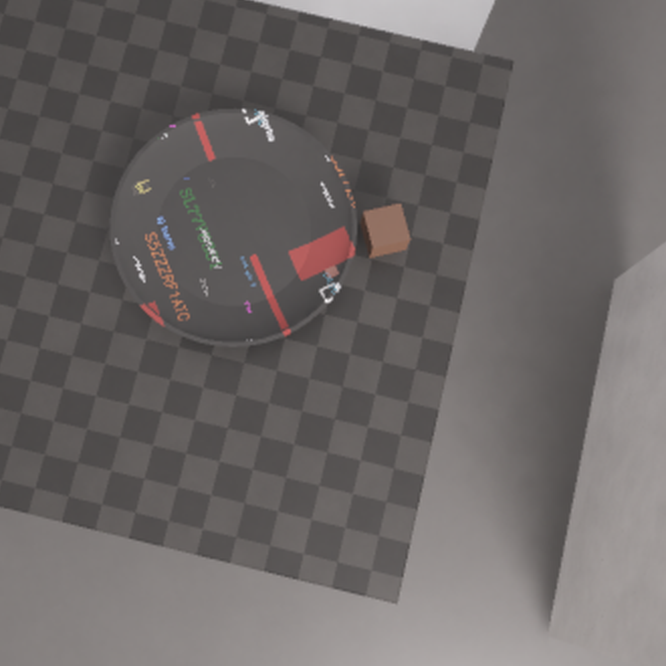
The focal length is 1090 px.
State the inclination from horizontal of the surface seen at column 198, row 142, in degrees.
23

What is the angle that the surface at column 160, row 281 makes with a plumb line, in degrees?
70

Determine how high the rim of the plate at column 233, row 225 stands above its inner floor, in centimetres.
1.7

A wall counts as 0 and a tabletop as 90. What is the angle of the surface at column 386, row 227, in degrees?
90

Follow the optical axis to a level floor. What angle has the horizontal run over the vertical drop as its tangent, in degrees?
11

